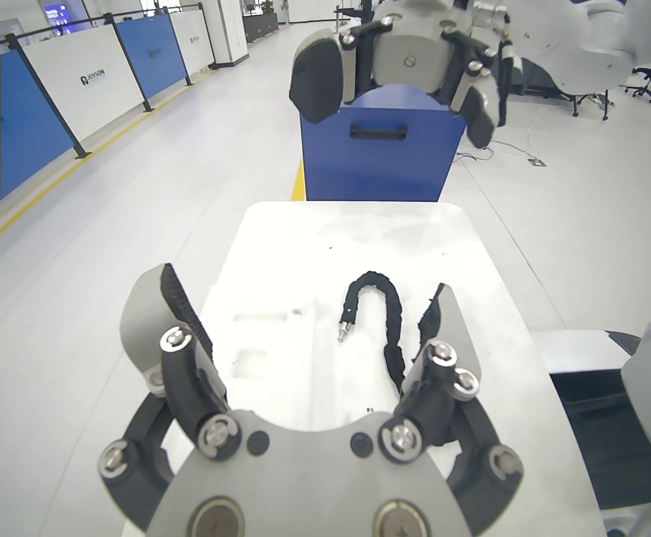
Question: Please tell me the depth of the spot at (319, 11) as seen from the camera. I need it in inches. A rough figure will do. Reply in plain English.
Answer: The spot at (319, 11) lies at roughly 200 inches from the camera.

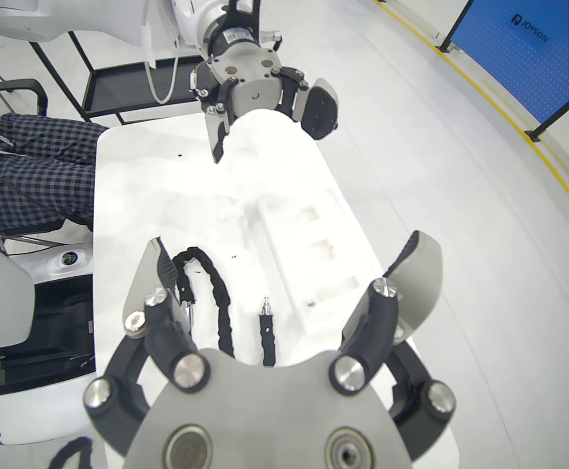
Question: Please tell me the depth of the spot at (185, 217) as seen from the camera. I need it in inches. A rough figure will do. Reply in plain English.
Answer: The spot at (185, 217) lies at roughly 19 inches from the camera.

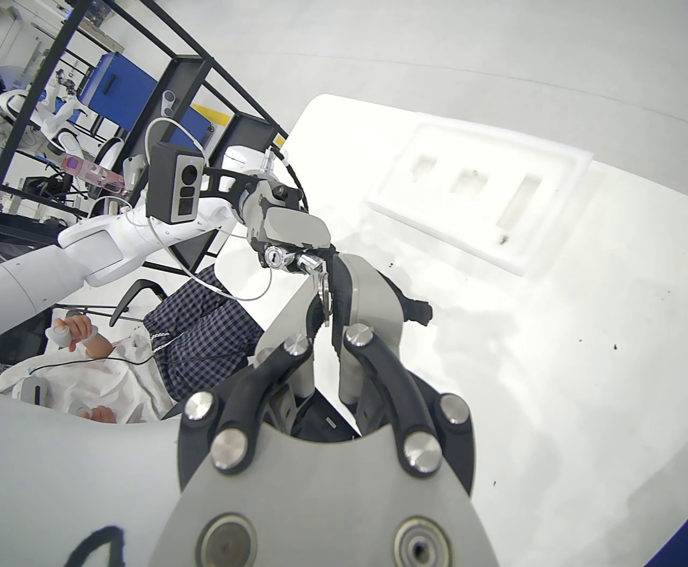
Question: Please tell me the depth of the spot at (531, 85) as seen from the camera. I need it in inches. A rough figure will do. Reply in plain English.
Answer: The spot at (531, 85) lies at roughly 40 inches from the camera.

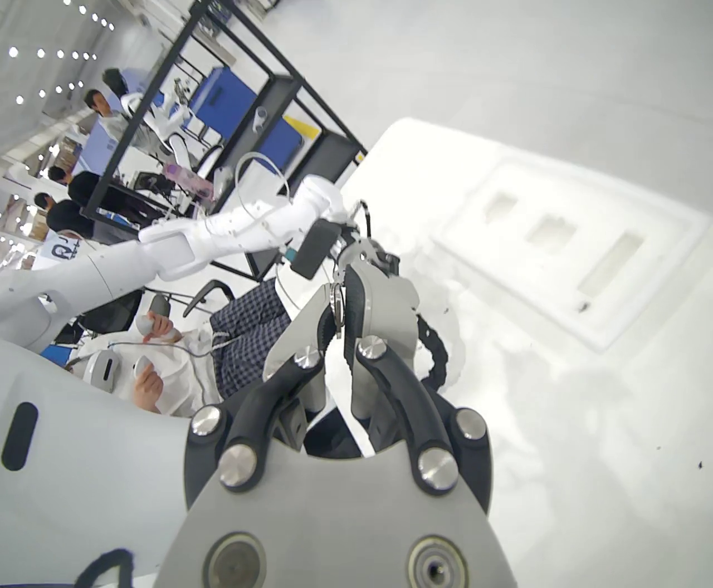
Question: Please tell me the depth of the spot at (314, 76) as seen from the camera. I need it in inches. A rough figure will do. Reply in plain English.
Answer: The spot at (314, 76) lies at roughly 106 inches from the camera.

